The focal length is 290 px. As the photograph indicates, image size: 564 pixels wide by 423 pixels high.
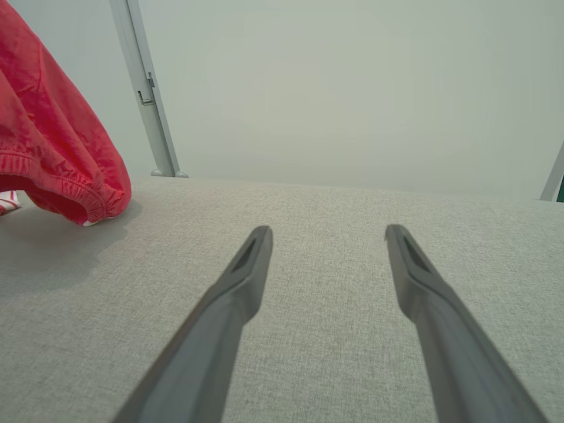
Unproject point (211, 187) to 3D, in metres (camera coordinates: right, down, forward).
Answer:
(-0.102, -0.035, 0.442)

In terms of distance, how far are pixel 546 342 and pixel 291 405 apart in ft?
0.587

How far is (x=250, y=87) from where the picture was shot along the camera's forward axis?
0.655 metres

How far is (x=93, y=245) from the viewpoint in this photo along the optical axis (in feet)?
1.025

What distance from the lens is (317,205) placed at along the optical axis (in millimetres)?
362

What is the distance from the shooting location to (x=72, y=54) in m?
0.727

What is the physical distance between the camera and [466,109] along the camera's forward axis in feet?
1.775

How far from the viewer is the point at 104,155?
1.084 feet

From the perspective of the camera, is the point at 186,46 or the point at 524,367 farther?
the point at 186,46

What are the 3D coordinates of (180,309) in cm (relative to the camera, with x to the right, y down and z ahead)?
(-7.6, 7.5, 23.1)

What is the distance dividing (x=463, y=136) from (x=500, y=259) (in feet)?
1.372

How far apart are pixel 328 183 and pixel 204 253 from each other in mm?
482

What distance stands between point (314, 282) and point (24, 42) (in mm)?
310

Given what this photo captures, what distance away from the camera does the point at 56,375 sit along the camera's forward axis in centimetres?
19.9

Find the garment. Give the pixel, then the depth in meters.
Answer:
[19, 123], 0.232 meters

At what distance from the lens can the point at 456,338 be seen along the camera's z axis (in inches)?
2.32

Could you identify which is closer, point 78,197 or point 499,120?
point 78,197

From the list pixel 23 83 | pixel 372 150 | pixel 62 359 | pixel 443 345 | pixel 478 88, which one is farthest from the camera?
pixel 372 150
